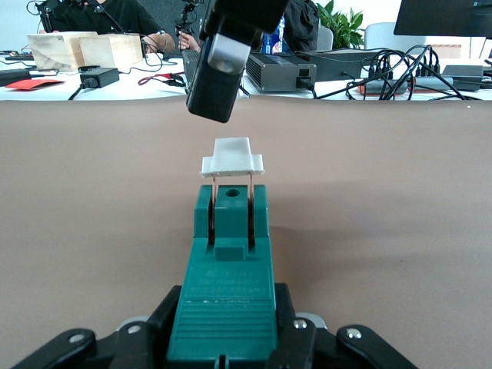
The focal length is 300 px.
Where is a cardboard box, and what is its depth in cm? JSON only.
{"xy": [111, 50], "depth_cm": 87.7}
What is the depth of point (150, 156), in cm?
34.0
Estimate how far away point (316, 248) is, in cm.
20.6
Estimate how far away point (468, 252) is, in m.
0.202
